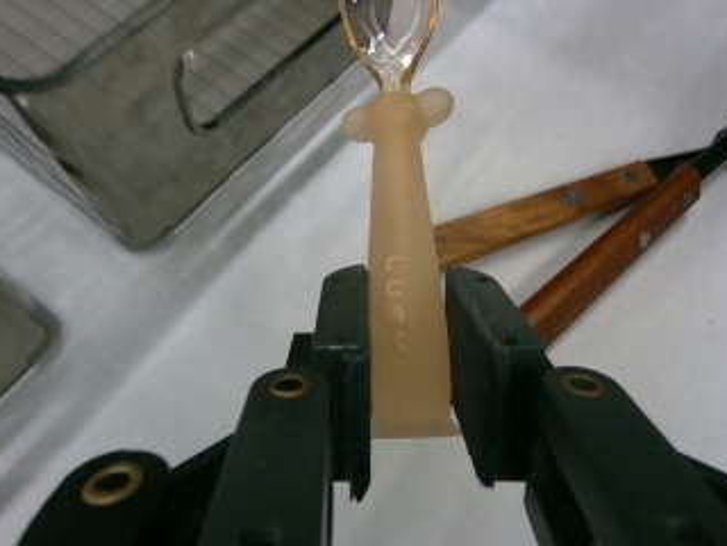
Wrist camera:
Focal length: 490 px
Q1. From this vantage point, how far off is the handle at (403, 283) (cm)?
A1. Approx. 8.6cm.

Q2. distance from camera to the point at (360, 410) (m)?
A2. Approx. 0.072m.

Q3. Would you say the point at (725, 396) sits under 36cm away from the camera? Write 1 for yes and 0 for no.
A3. 1

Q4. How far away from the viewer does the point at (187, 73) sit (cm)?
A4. Approx. 13.1cm.

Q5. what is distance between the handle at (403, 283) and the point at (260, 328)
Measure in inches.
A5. Approx. 3.5in.

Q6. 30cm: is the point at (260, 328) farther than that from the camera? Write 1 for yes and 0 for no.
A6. 0

